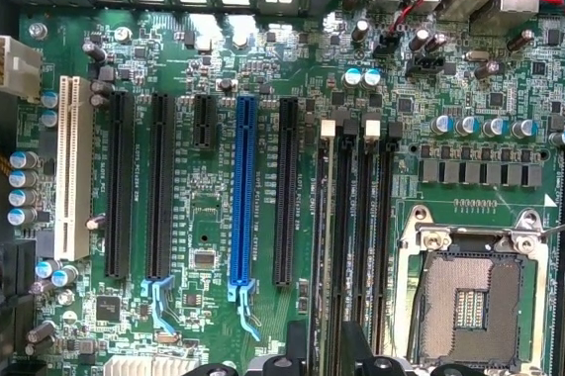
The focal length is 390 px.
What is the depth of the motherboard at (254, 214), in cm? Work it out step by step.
Real span ≈ 27.1 cm
Edge pixels: (10, 214), (559, 215)
Span in pixels = √((559 - 10)² + (215 - 214)²) = 549 px
Depth = focal length · real span / span in pixels = 390 · 27.1 / 549 = 19.3 cm
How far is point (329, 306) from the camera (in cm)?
19.4
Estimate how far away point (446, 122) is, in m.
0.187
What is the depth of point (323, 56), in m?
0.194
